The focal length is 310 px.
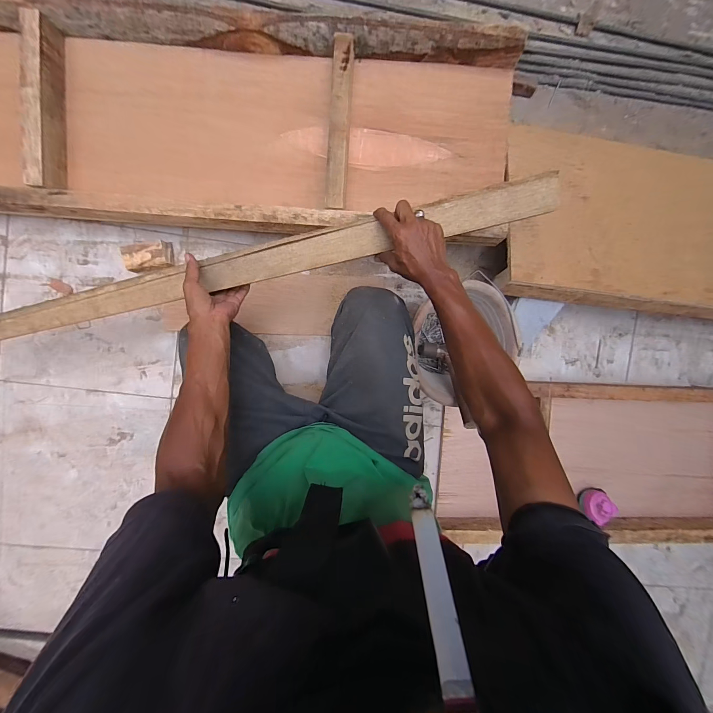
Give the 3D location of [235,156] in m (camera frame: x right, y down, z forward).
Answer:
(-0.270, -0.447, 0.700)

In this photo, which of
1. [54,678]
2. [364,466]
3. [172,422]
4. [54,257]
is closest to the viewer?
[54,678]

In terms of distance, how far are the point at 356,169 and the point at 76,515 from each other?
107.8 cm

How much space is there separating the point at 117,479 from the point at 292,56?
3.494 feet

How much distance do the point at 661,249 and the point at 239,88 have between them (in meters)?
1.00

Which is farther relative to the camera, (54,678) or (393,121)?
(393,121)

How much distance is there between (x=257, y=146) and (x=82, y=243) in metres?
0.48

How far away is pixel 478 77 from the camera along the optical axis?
0.68 metres

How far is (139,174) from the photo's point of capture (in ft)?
2.27

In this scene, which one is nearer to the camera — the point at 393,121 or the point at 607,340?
the point at 393,121

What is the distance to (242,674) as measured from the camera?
18.1 centimetres

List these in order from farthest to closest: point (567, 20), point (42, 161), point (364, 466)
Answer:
point (567, 20)
point (42, 161)
point (364, 466)

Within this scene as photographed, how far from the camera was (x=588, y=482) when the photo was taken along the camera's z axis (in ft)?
3.18

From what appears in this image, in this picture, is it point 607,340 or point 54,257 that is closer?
point 54,257

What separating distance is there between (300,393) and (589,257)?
0.73 m

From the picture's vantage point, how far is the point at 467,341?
1.376 ft

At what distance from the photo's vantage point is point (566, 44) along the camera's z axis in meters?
0.82

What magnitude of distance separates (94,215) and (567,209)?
40.93 inches

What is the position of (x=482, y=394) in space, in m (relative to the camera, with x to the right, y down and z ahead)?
(0.162, 0.049, 0.402)

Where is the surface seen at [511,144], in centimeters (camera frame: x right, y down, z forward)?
(37.7, -51.4, 76.0)

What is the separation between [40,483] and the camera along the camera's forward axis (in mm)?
777

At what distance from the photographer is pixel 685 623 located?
904 mm

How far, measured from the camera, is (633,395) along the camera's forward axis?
797mm
